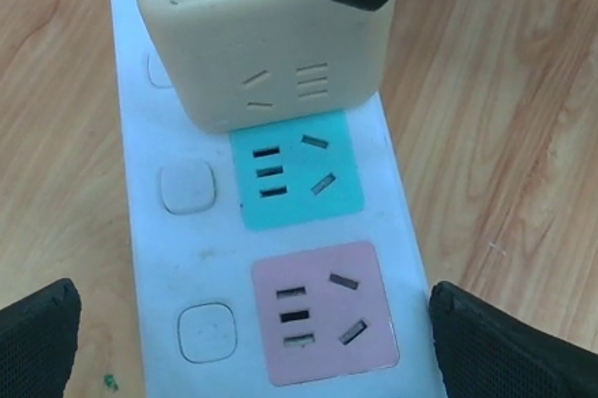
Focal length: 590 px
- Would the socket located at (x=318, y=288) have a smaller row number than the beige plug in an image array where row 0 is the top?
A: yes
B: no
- B
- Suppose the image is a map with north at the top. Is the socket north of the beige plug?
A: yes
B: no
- B
